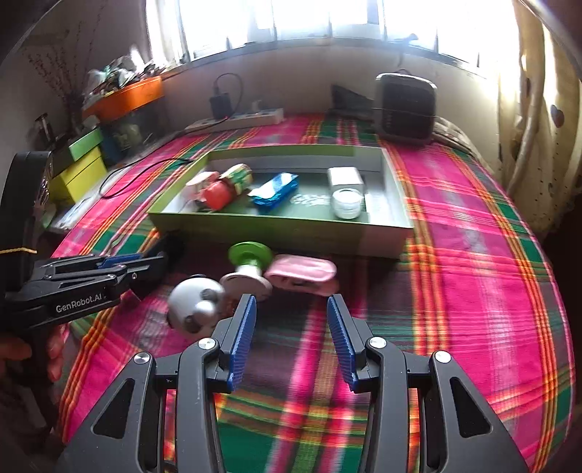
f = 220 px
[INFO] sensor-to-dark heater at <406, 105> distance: 11.6 in
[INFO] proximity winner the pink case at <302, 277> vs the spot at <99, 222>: The pink case at <302, 277>
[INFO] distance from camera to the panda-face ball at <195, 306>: 5.2 in
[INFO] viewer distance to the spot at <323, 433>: 3.6 in
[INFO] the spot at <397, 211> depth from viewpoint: 7.3 in
